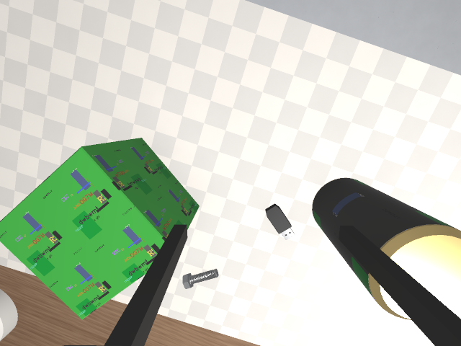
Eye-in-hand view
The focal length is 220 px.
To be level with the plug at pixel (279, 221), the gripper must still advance 9.8 cm.
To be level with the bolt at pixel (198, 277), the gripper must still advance 10.0 cm.
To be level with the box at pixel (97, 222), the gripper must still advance 1.7 cm.
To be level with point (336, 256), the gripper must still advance 10.5 cm.
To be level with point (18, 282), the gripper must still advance 12.1 cm.
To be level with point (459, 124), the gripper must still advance 10.2 cm.
